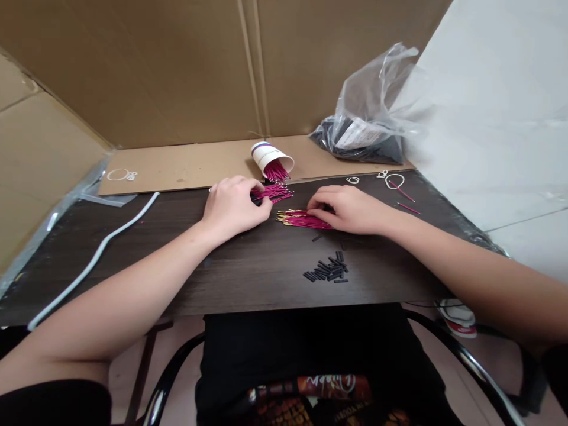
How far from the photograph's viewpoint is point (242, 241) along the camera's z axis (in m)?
0.33

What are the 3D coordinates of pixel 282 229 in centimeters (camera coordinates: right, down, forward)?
(-0.3, 4.0, 34.5)

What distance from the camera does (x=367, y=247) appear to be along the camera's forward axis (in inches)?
12.58

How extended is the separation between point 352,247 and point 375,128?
26.4 centimetres

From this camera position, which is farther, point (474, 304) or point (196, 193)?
point (196, 193)

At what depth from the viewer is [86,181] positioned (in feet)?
1.43

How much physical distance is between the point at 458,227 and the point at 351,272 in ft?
0.78

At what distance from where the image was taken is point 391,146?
1.311ft

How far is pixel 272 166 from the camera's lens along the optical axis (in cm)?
40.8

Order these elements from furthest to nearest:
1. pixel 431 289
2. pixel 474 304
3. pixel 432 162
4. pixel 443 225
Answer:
pixel 432 162 > pixel 443 225 > pixel 431 289 > pixel 474 304

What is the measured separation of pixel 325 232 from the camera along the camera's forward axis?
1.115 ft

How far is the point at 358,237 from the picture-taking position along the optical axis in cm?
33.2

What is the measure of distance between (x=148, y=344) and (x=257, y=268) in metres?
0.91

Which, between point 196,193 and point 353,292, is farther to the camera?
point 196,193

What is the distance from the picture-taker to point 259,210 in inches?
12.26

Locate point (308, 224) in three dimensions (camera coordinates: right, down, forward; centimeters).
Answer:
(4.5, 2.8, 34.7)

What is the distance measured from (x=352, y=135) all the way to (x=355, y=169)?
0.10 m

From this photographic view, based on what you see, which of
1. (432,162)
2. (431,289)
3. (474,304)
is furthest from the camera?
(432,162)

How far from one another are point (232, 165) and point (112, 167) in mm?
287

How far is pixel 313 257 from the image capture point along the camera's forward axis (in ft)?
1.00

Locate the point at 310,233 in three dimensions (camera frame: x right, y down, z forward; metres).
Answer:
(0.047, 0.050, 0.338)

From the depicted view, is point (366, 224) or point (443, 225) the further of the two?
point (443, 225)

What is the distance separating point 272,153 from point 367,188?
22.5 centimetres
